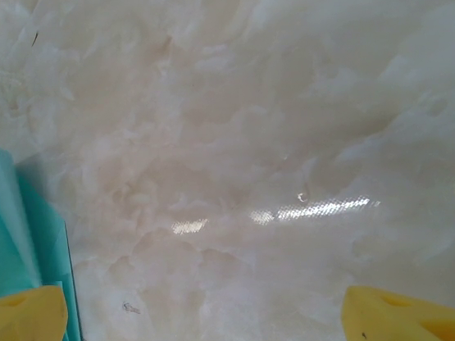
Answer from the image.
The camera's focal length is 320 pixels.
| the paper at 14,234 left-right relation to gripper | left |
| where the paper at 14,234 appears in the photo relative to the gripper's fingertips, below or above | above |
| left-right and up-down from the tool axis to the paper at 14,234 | 134 mm left, then 61 mm down |
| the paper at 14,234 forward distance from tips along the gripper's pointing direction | 120 mm |
